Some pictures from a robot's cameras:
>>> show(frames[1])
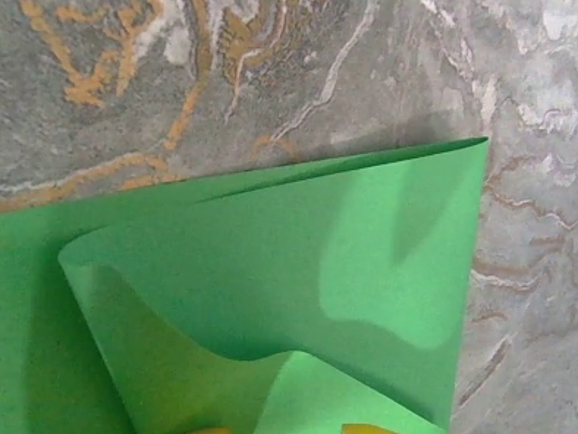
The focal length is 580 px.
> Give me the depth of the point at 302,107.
3.5 inches
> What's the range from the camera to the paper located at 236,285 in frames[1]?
3.3 inches
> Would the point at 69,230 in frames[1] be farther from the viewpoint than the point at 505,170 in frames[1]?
no
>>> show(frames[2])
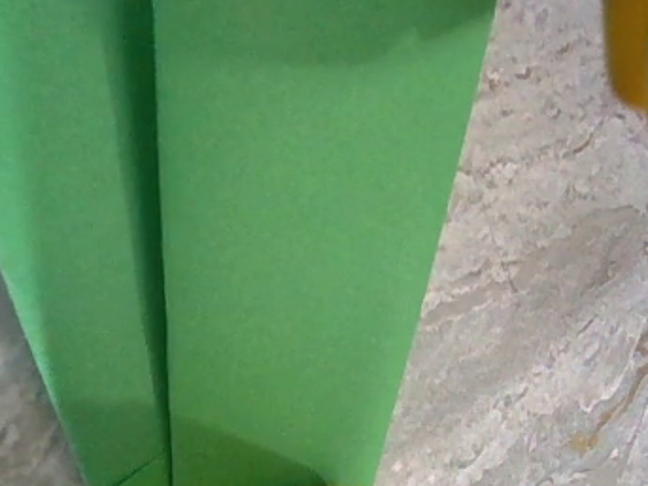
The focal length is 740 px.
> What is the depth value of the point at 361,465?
3.7 inches
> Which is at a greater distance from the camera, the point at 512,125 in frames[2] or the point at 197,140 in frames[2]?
the point at 512,125 in frames[2]
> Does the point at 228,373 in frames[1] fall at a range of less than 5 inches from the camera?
yes
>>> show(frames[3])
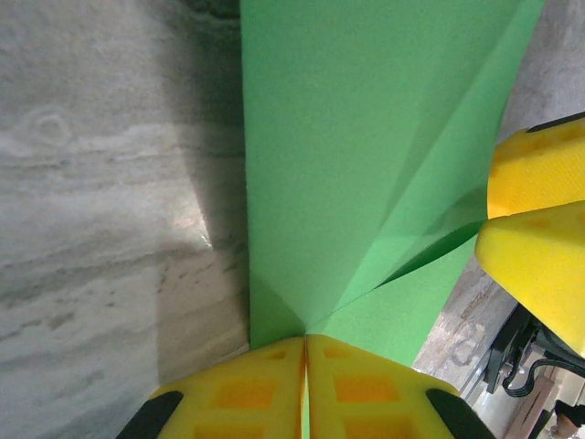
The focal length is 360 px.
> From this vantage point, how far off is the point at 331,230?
3.2 inches
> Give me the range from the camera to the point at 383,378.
2.7 inches
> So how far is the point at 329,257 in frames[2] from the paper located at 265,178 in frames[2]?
0.5 inches
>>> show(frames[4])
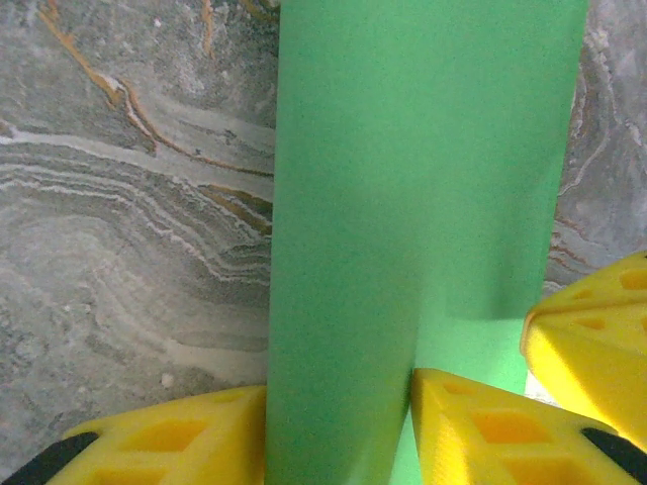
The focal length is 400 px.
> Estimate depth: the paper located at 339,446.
3.2 inches
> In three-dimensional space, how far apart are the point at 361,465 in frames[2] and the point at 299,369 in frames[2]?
0.8 inches
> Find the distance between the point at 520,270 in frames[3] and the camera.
3.9 inches
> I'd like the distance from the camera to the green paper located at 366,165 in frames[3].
3.2 inches
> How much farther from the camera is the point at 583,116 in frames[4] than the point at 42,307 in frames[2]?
1.9 inches
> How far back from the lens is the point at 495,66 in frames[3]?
4.2 inches
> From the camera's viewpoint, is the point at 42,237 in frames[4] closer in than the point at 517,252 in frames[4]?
yes
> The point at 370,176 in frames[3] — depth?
3.3 inches
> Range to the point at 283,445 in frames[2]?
3.3 inches
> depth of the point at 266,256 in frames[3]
2.8 inches
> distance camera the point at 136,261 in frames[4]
2.9 inches
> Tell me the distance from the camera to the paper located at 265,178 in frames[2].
2.9 inches
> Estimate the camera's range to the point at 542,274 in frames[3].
3.7 inches
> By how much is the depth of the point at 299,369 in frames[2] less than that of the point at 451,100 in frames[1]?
1.3 inches
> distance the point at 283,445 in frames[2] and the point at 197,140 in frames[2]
1.4 inches
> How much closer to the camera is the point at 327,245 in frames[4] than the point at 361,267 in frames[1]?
0.9 inches
